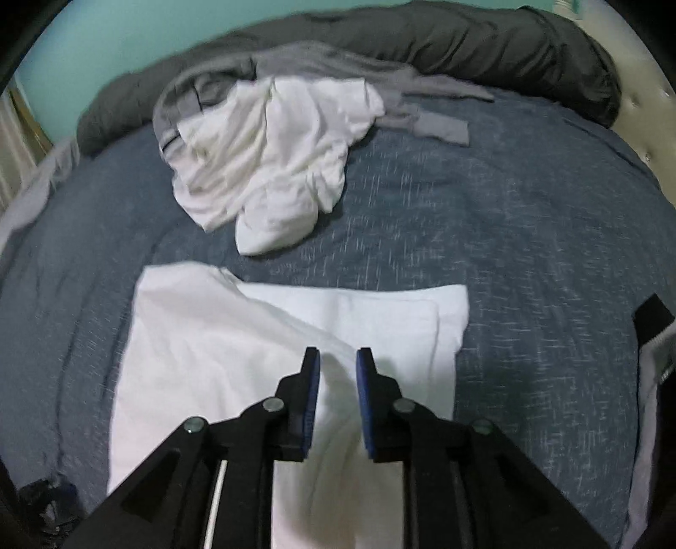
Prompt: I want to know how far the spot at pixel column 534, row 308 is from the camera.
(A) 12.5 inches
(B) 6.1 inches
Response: B

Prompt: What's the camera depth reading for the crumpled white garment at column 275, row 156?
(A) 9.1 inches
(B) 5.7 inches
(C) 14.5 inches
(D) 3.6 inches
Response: A

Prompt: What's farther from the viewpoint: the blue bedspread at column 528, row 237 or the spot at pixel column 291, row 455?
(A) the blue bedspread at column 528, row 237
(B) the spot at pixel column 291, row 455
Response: A

